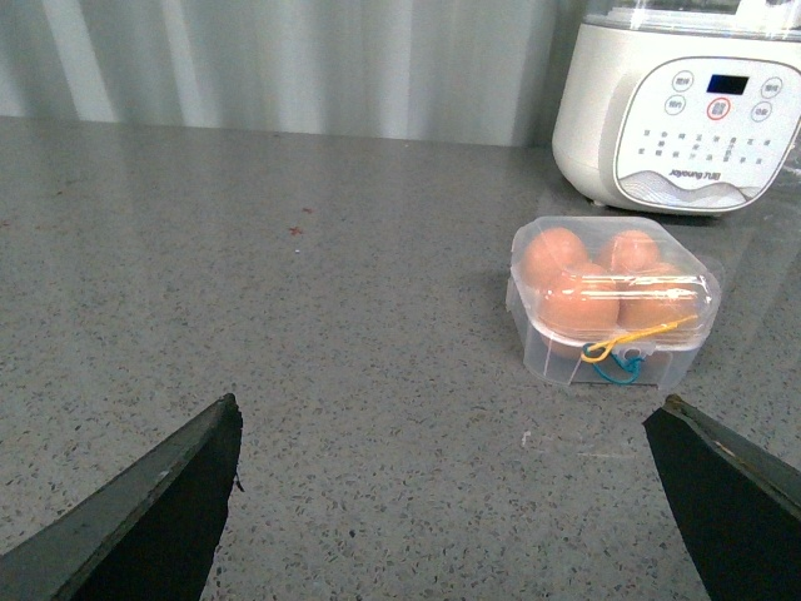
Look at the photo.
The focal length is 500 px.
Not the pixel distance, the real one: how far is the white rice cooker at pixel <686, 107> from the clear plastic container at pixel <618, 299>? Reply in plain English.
The segment joining the white rice cooker at pixel <686, 107> and the clear plastic container at pixel <618, 299> has a length of 0.275 m.
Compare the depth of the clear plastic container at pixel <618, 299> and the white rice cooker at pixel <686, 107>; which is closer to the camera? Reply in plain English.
For the clear plastic container at pixel <618, 299> versus the white rice cooker at pixel <686, 107>, closer to the camera is the clear plastic container.
